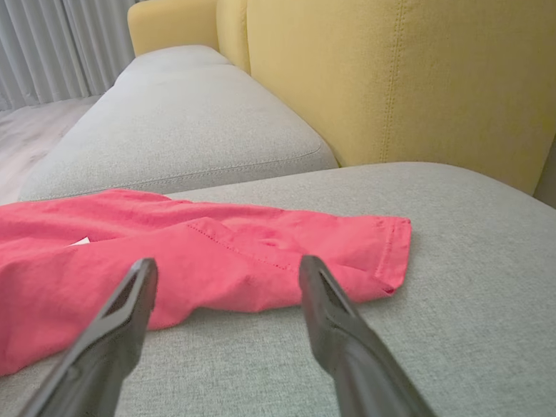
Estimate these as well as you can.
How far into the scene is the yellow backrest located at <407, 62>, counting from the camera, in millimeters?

That's 497 mm.

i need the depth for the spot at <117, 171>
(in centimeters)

Roughly 53.6 cm.

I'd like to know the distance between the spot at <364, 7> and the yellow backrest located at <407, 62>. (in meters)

Roughly 0.101 m in a straight line.

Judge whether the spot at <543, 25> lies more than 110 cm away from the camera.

Nope.

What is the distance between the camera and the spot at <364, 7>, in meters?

0.519 m or so.

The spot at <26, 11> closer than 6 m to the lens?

Yep.

